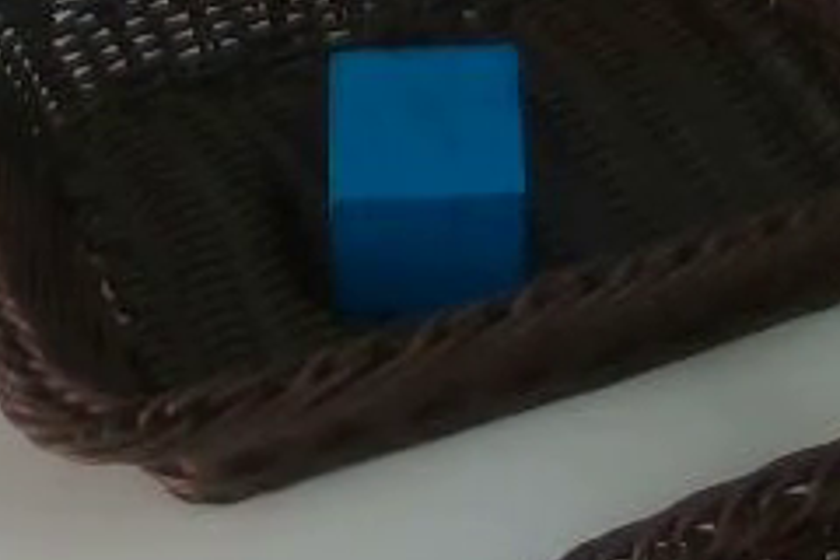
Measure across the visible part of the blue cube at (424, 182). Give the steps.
True size ≈ 4.8 cm
Opposite edges: (330, 182), (523, 182)
Apparent size = 523 - 330 = 193 px
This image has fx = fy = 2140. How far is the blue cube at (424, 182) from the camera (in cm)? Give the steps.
Depth = focal length · true size / apparent size = 2140 · 4.8 / 193 = 53.2 cm
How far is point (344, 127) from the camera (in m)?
0.541
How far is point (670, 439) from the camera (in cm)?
55.3
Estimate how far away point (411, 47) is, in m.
0.637
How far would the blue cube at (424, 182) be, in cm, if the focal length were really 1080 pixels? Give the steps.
Depth = focal length · true size / apparent size = 1080 · 4.8 / 193 = 26.9 cm
